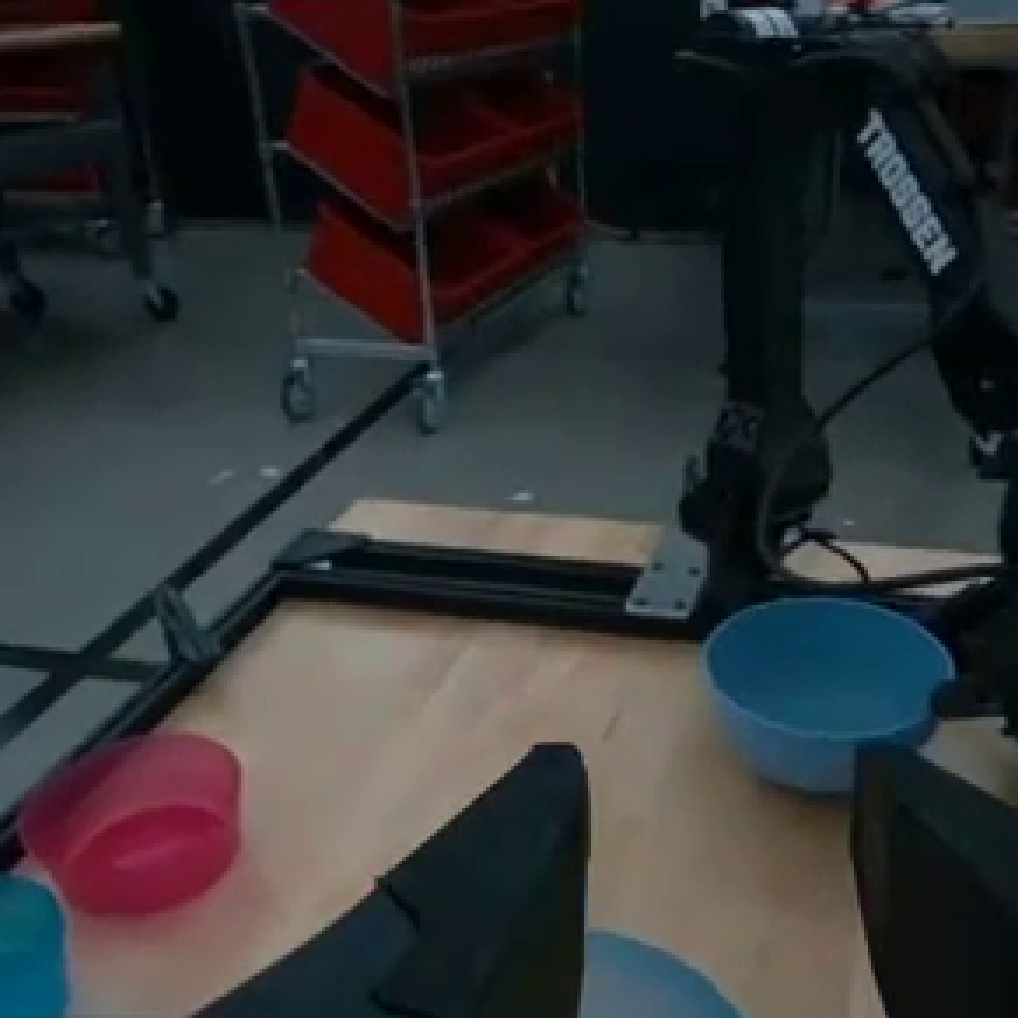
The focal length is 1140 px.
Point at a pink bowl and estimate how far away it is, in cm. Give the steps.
Pixel: (131, 823)
Edge pixels: (22, 825), (239, 825)
Span in pixels = 239 − 22 = 217 px
Physical span ≈ 11.6 cm
Depth = focal length × physical span ÷ span in pixels = 1140 × 11.6 ÷ 217 = 60.9 cm
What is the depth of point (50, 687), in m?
2.161
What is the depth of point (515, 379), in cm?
361.0
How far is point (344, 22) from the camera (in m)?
2.788
